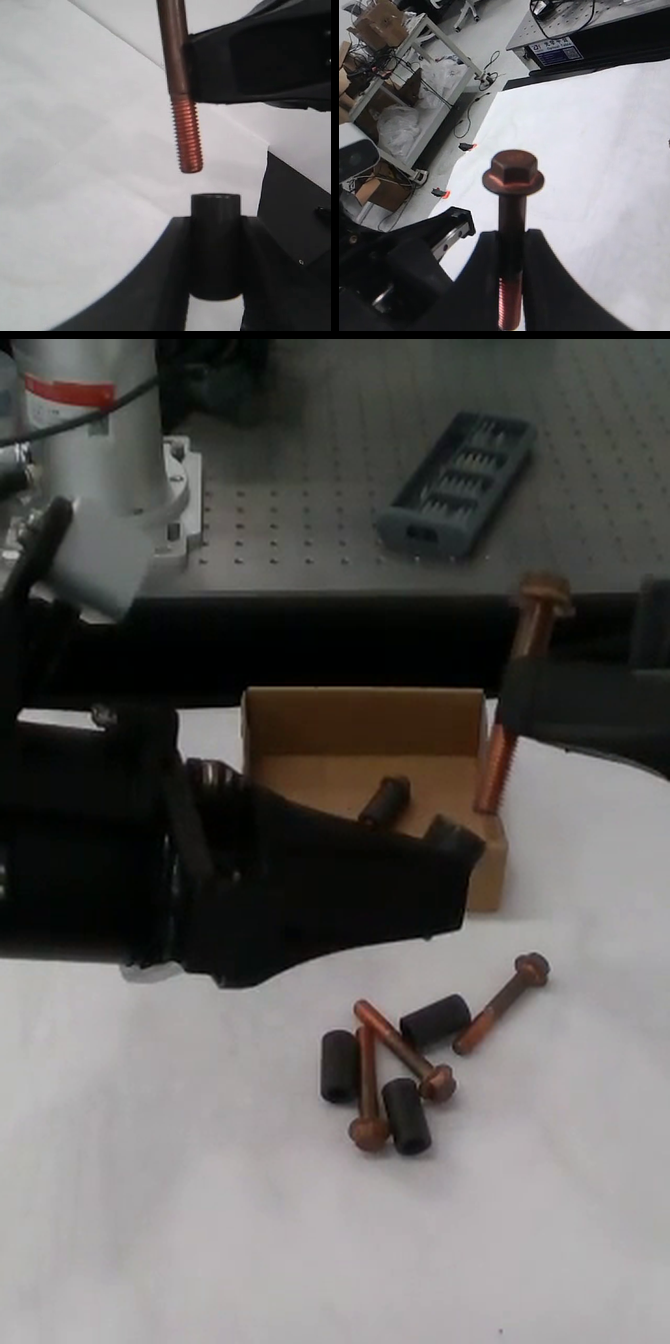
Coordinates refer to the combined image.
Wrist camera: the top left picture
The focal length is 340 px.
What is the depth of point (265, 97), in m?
0.141
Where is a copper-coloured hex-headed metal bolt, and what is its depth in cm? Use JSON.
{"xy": [183, 103], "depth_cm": 13.9}
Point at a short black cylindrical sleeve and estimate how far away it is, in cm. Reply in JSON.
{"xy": [214, 234], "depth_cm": 10.8}
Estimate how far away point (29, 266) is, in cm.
33.1
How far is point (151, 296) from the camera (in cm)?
7.0
